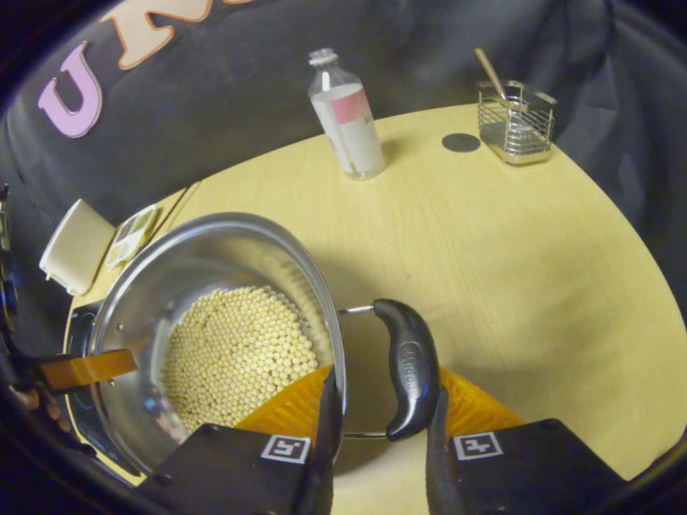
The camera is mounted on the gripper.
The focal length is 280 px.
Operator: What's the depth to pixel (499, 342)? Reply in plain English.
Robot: In camera coordinates, pixel (499, 342) has a depth of 18.0 cm.
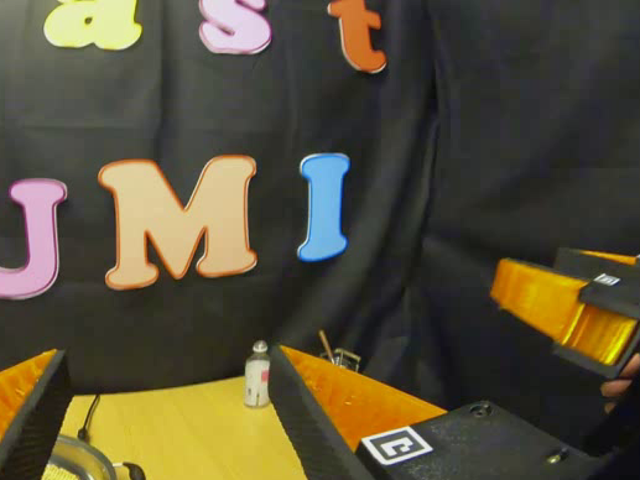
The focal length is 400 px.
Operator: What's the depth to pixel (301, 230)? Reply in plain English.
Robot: In camera coordinates, pixel (301, 230) has a depth of 94.3 cm.
